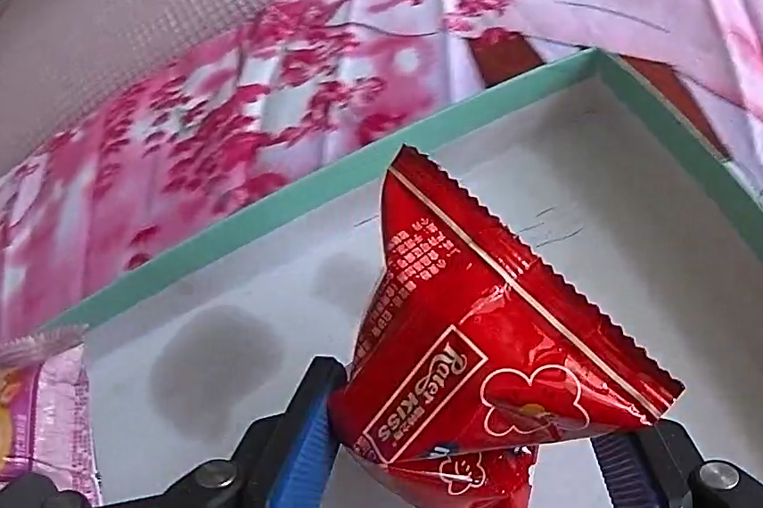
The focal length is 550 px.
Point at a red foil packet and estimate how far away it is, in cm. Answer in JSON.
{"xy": [477, 362], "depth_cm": 9.3}
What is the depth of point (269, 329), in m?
0.180
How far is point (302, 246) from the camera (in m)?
0.190
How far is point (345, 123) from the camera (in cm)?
22.4
